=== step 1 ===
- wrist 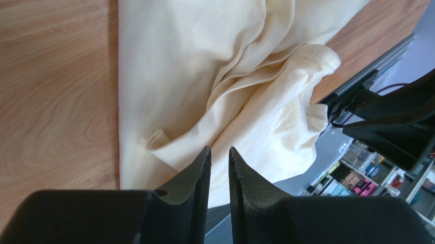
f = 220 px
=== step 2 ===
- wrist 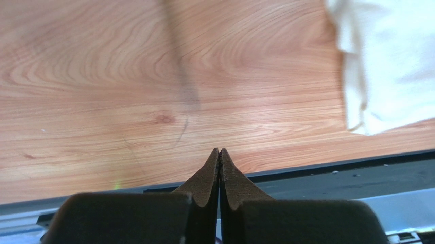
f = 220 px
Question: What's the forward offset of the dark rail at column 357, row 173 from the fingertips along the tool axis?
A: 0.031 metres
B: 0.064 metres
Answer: B: 0.064 metres

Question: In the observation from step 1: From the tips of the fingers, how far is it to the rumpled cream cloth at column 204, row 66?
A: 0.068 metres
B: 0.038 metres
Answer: A: 0.068 metres

